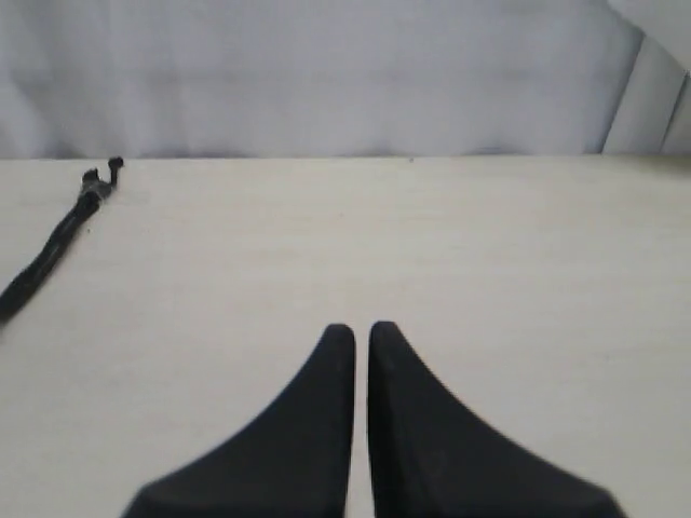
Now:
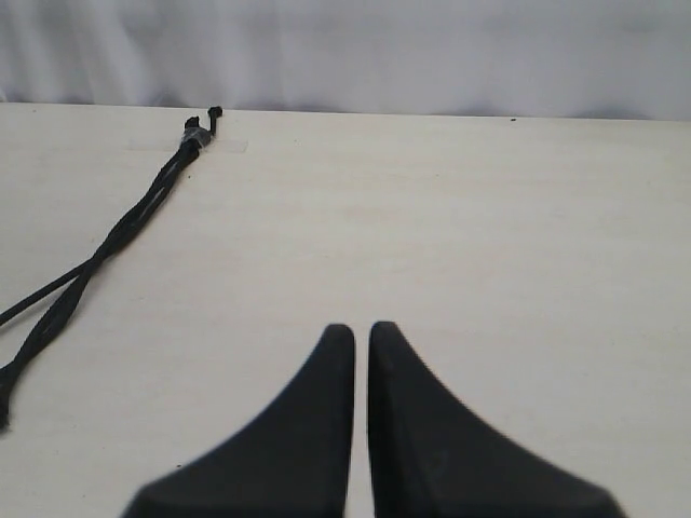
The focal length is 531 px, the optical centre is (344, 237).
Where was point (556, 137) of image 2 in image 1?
[448, 174]
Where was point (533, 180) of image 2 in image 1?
[430, 216]
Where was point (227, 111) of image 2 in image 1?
[128, 161]
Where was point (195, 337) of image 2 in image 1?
[99, 399]
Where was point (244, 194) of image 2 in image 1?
[148, 246]
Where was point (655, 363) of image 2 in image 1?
[543, 378]
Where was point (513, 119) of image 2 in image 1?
[411, 159]
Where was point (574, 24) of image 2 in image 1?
[455, 72]
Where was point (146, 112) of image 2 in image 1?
[39, 166]
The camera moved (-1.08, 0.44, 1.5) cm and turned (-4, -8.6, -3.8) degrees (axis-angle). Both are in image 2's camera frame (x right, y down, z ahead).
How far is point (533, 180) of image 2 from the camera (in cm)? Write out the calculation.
Same point in image 1: (430, 216)
Lens distortion: small
Corrected for the turn = (430, 216) rotated by (4, 8.6, 3.8) degrees = (518, 186)
Parallax in x = 518 - 533 = -15 px
Pixels from centre = 518 - 344 = 174 px
Depth = (focal length * move right - pixels from centre * move ahead) / parallax = (531 * (-1.08) - 174 * 1.5) / (-15) = (-573.48 - 261) / (-15) = -834.48 / (-15) = 55.6 cm
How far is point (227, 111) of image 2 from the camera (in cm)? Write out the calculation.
Same point in image 1: (128, 161)
Lens distortion: small
Corrected for the turn = (128, 161) rotated by (4, 8.6, 3.8) degrees = (220, 116)
Parallax in x = 220 - 227 = -7 px, too small to triangulate
Depth ~ 72.4 cm
